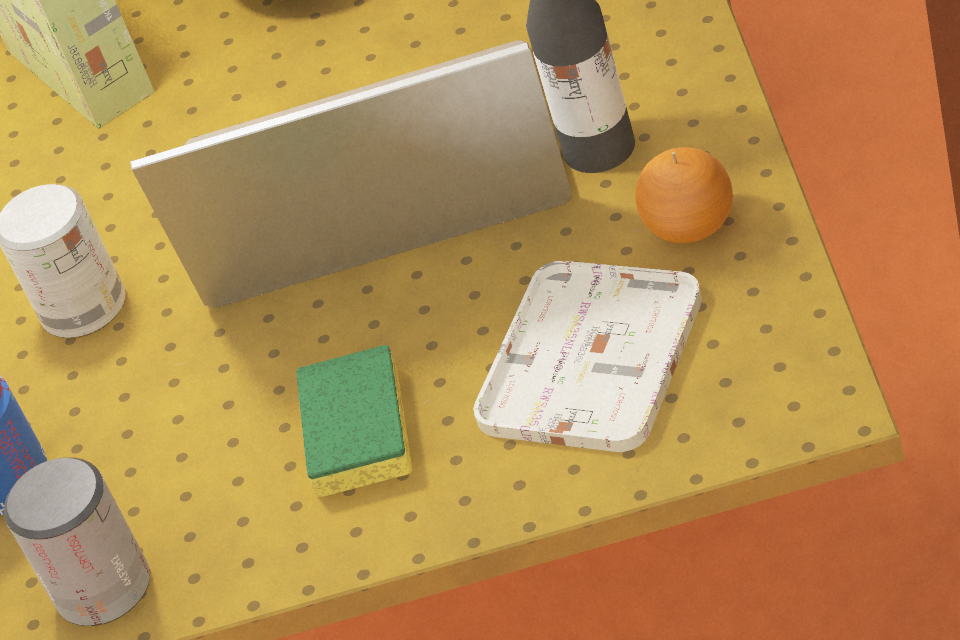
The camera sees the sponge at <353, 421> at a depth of 1.9 meters.
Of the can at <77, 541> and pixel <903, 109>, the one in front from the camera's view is the can at <77, 541>.
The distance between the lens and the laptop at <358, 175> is 1.9 meters.
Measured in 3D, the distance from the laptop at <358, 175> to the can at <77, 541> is 0.4 meters.
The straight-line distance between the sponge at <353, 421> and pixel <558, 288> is 0.2 meters.
